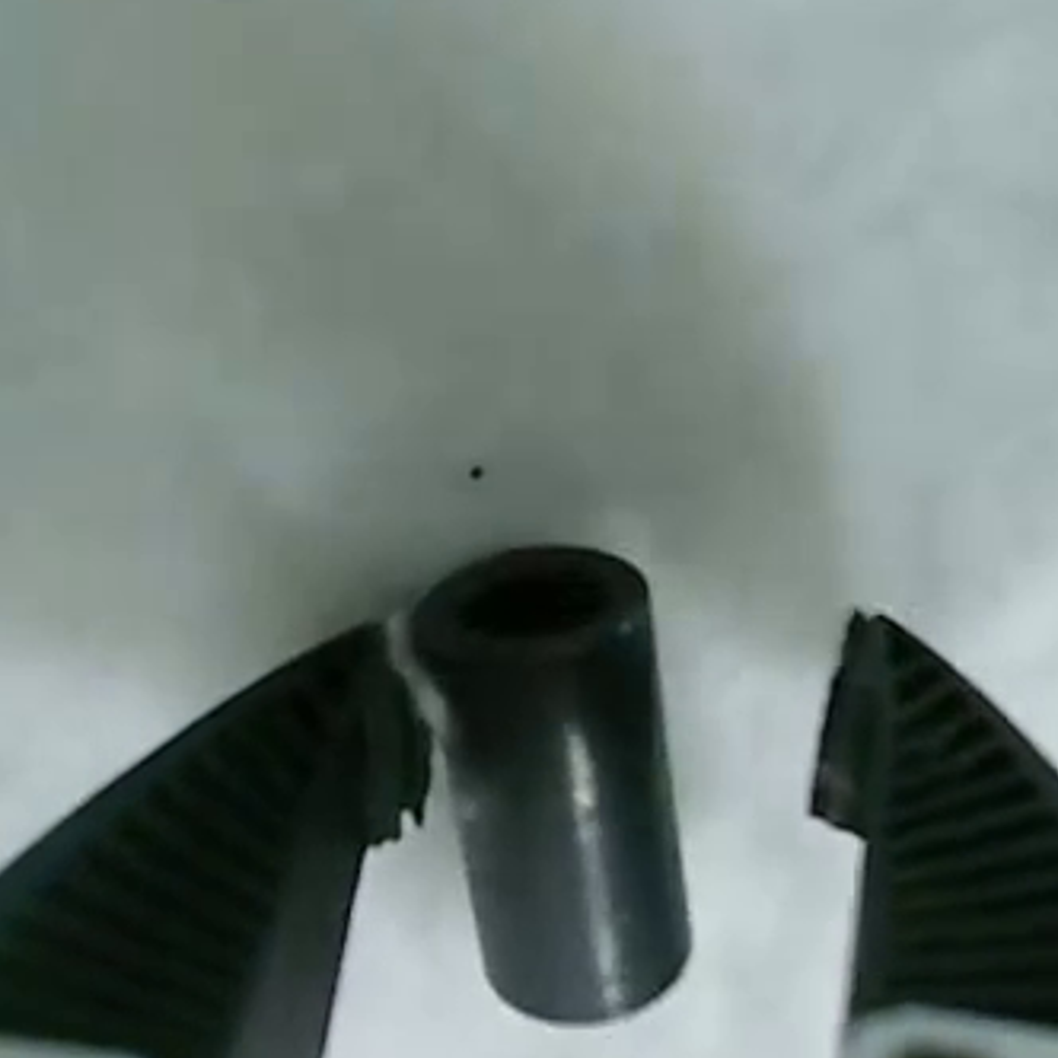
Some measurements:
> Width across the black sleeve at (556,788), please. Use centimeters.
2.1 centimeters.
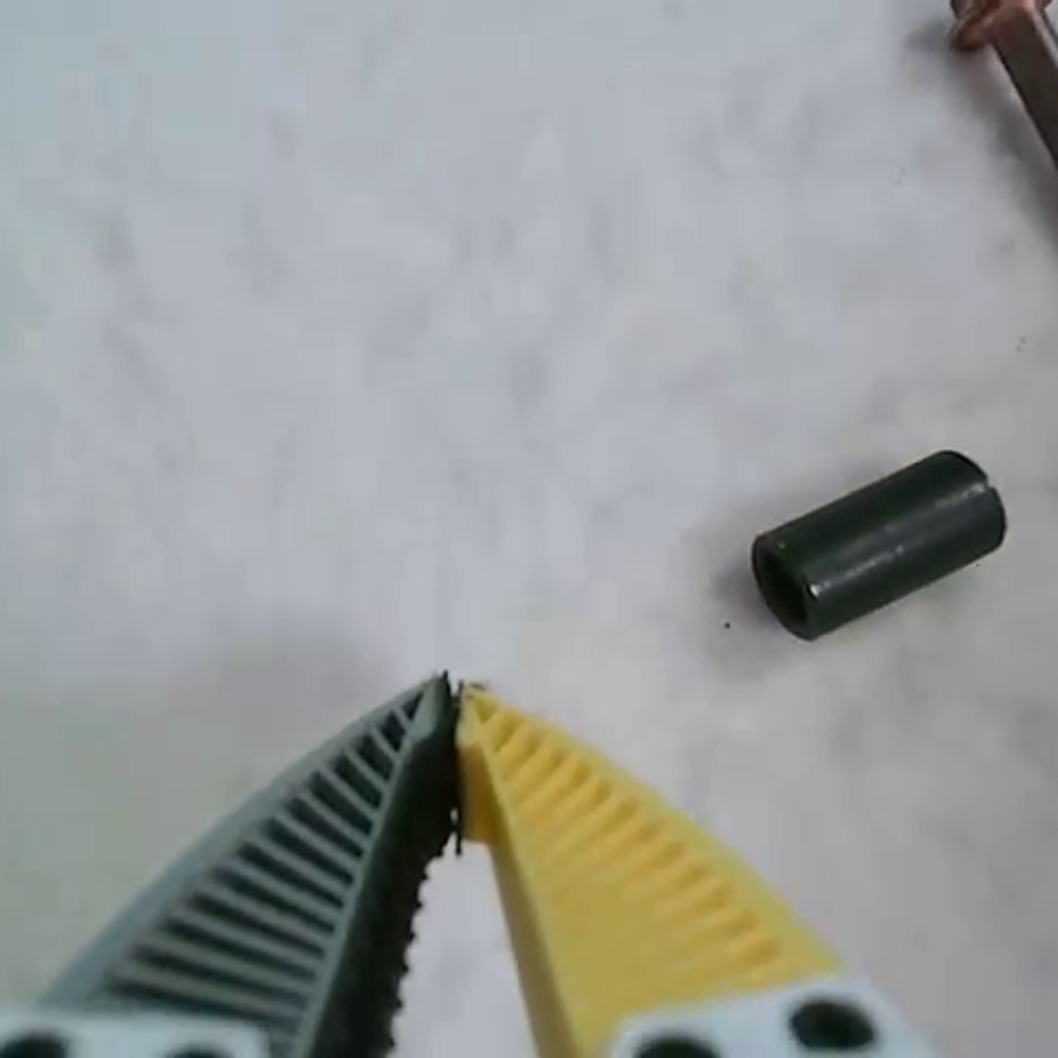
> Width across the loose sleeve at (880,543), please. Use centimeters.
1.8 centimeters.
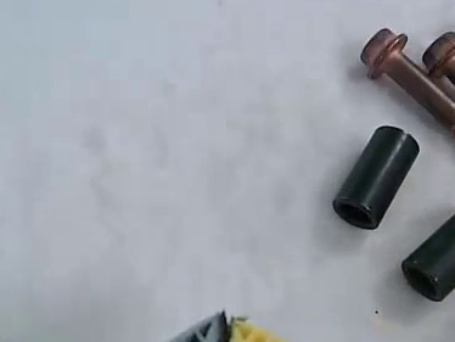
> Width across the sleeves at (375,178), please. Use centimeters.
1.7 centimeters.
